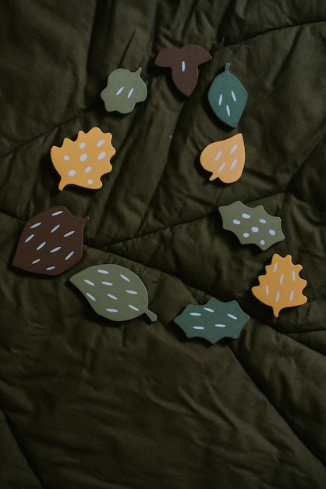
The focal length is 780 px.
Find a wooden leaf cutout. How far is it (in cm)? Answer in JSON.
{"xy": [114, 292], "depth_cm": 69.2}
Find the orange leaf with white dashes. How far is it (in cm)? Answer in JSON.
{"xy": [83, 158], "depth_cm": 69.9}
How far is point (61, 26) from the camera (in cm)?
70.8
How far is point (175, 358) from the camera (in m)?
0.692
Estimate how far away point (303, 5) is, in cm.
72.1
